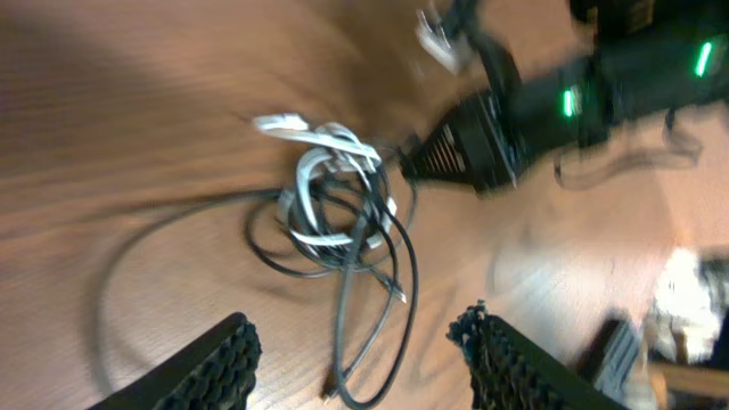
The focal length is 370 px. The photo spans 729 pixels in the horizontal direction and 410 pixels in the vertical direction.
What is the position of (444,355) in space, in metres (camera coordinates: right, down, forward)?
(0.076, 0.149, 0.364)

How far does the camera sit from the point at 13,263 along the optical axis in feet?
0.673

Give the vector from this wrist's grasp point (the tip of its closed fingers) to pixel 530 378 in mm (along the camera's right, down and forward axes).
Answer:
(30, -3, -29)

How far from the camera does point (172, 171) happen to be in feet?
0.850

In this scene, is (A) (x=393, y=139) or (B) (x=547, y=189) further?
(B) (x=547, y=189)

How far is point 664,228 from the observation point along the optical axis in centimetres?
73.0

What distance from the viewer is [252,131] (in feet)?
0.976

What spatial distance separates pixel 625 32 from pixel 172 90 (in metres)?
0.290

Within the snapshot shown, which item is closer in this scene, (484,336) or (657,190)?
(484,336)

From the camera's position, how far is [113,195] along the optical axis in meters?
0.237

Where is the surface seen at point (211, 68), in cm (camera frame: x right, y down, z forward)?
(-12.2, -10.7, 28.8)

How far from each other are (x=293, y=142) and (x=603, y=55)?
0.741 feet

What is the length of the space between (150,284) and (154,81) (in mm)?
143

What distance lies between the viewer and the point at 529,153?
233 millimetres

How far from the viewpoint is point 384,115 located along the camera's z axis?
1.241 feet

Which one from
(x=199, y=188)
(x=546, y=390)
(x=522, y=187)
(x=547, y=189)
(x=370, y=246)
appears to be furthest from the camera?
(x=547, y=189)

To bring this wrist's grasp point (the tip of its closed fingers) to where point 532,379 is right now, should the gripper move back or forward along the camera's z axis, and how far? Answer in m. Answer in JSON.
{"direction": "back", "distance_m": 0.030}

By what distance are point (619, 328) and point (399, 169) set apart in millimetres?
415

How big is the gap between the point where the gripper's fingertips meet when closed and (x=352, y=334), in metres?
0.232

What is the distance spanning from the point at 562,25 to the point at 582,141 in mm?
554

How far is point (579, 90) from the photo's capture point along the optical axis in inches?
7.97

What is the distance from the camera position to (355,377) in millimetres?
308

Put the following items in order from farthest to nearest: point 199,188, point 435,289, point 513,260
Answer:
point 513,260, point 435,289, point 199,188

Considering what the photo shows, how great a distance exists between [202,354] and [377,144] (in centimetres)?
31.2

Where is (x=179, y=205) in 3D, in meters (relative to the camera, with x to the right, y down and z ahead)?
(-0.132, 0.000, 0.258)

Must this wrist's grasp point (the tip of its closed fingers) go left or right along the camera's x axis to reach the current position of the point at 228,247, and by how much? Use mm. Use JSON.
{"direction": "left", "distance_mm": 101}

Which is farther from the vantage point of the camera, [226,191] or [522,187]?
[522,187]
